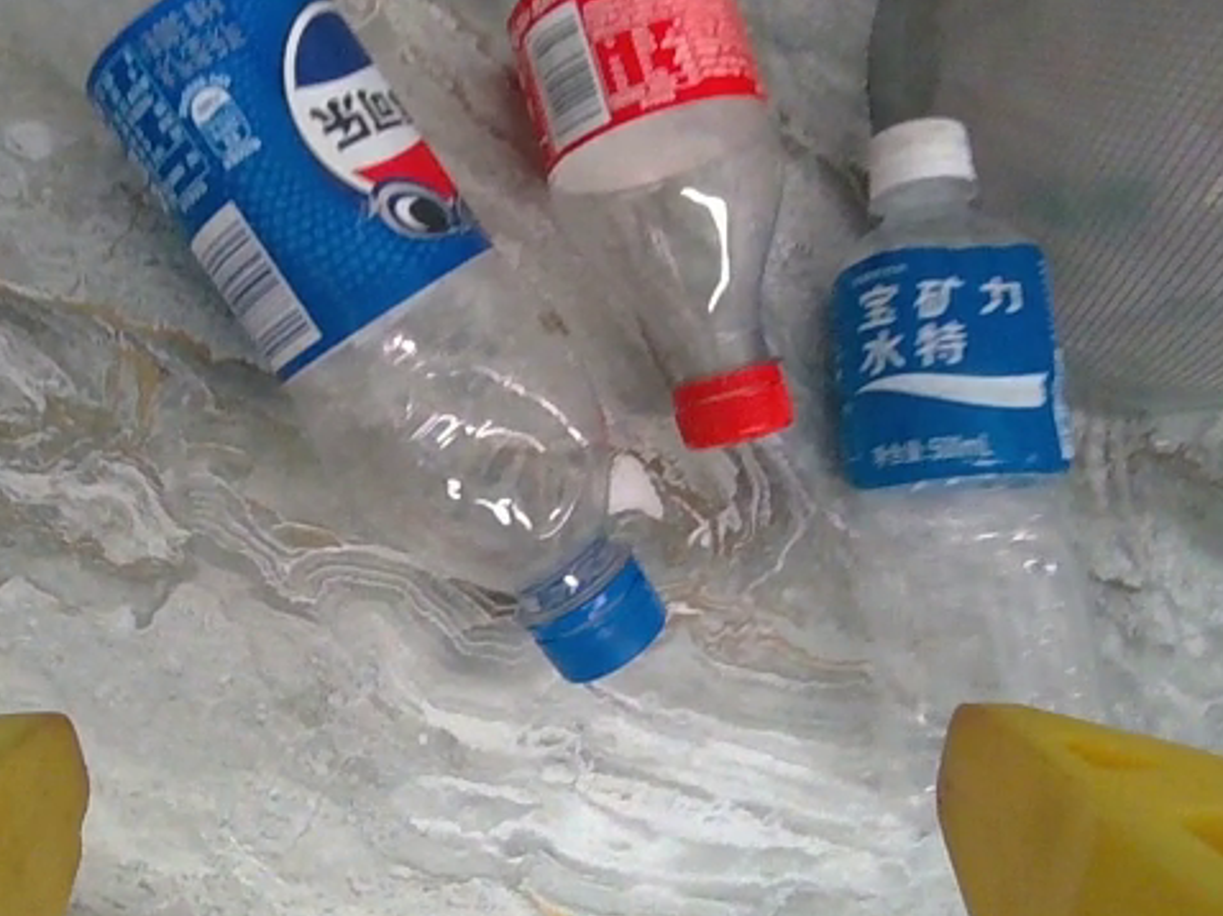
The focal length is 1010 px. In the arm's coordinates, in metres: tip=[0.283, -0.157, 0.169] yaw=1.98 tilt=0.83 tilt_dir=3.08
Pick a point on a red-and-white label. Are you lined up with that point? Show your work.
Red-and-white label: at (630, 34)
Where the gripper would land if lowered straight down: (206, 709)
Error right in the image ≈ 0.080 m
Error up in the image ≈ 0.160 m
Image right, in the arm's axes = (cos(yaw), sin(yaw)) = (cos(1.98), sin(1.98)) = (-0.398, 0.917)
Image up, in the arm's axes = (-sin(yaw), cos(yaw)) = (-0.917, -0.398)
Move = error right * image right + error up * image up = 0.080 * (-0.398, 0.917) + 0.160 * (-0.917, -0.398) = (-0.179, 0.010) m
Target = tip + move = (0.283, -0.157) + (-0.179, 0.010) = (0.104, -0.147) m
Distance to move = sqrt((-0.179)^2 + 0.010^2) = 0.179 m
Lined up (within 0.02 m)? 0.179 >= 0.02, so no
